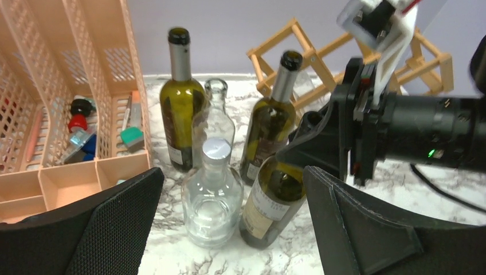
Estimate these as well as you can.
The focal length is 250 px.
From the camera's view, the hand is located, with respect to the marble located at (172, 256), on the right.
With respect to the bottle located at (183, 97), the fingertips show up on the right side of the frame.
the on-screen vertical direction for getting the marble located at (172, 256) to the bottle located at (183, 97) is up
